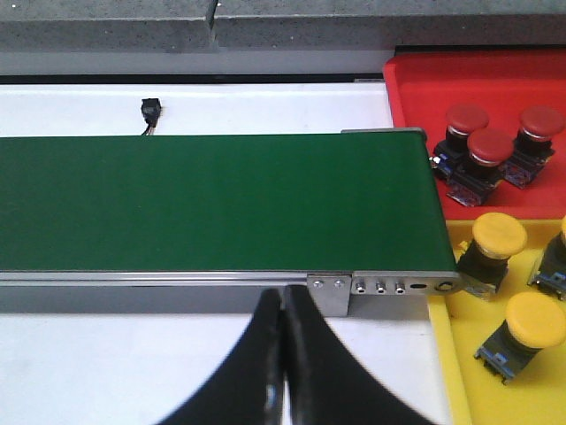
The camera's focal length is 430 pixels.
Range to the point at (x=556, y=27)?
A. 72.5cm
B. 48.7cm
B. 48.7cm
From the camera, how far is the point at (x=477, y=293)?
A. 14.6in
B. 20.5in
A. 14.6in
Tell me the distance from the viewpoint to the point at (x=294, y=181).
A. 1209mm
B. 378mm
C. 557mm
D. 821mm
B. 378mm
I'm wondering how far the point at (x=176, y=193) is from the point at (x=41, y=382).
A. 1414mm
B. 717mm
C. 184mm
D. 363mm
C. 184mm
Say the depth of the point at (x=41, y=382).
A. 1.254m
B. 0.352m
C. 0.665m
B. 0.352m
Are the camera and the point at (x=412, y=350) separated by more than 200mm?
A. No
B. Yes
B. Yes
